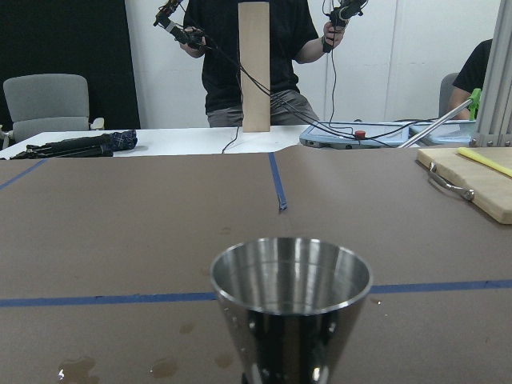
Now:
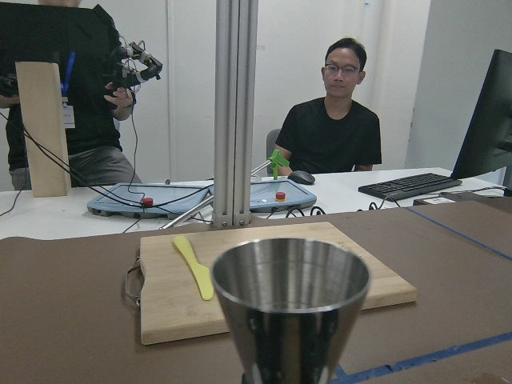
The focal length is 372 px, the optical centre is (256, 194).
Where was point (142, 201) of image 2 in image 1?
[355, 133]
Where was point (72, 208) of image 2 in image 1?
[283, 140]
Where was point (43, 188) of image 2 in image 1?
[251, 124]
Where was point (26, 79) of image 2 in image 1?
[245, 20]
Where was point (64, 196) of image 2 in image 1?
[268, 132]
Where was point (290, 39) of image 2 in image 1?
out of view
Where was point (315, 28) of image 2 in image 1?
out of view
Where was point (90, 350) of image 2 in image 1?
[451, 224]
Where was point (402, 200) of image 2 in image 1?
out of view
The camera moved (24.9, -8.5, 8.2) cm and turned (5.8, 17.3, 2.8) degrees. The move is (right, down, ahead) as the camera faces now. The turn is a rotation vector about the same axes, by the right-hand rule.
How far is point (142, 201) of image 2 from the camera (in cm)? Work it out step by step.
Same point in image 1: (355, 133)
Lens distortion: small
Without the rotation = (355, 133) rotated by (-5.8, -17.3, -2.8) degrees = (238, 171)
Disparity in x = 238 - 142 = 96 px
Pixels from centre = 238 - 256 = -18 px
Depth = (focal length * move right - pixels from centre * move ahead) / disparity = (372 * 24.9 - (-18) * 8.2) / 96 = (9262.8 - (-147.6)) / 96 = 9410.4 / 96 = 98.0 cm
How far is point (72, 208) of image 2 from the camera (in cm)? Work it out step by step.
Same point in image 1: (283, 140)
Lens distortion: small
Without the rotation = (283, 140) rotated by (-5.8, -17.3, -2.8) degrees = (168, 179)
Disparity in x = 168 - 72 = 96 px
Pixels from centre = 168 - 256 = -88 px
Depth = (focal length * move right - pixels from centre * move ahead) / disparity = (372 * 24.9 - (-88) * 8.2) / 96 = (9262.8 - (-721.6)) / 96 = 9984.4 / 96 = 104.0 cm
